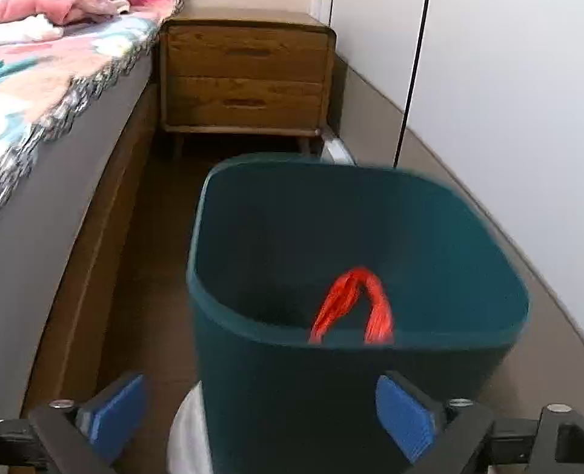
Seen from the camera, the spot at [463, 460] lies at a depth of 2.8 in.
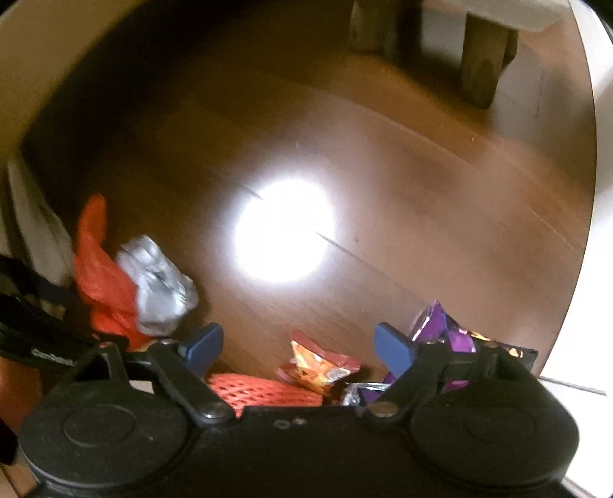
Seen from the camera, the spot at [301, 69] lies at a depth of 12.7 in.
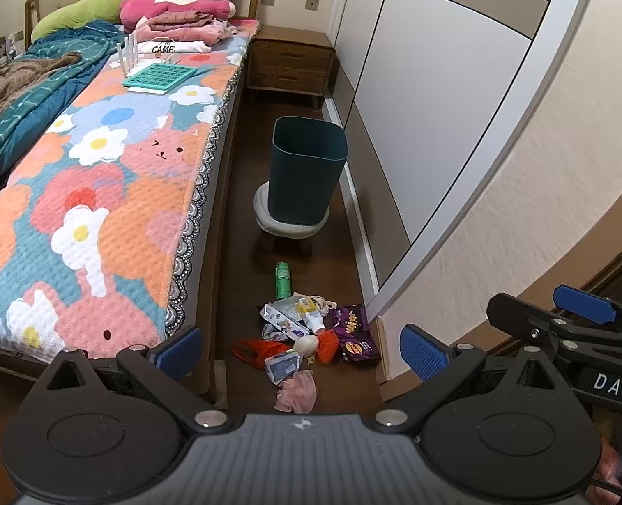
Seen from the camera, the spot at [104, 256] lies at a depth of 18.0 in.
